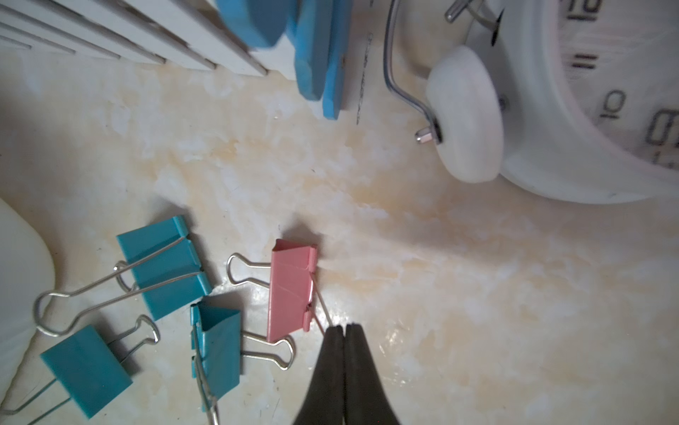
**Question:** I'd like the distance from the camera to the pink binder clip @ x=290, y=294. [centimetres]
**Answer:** 13.4

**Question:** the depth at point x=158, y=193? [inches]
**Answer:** 6.1

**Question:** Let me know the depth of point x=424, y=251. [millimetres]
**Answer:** 136

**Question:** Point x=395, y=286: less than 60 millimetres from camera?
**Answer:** No.

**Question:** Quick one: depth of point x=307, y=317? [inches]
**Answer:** 5.7

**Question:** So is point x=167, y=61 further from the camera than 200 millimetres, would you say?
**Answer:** No.

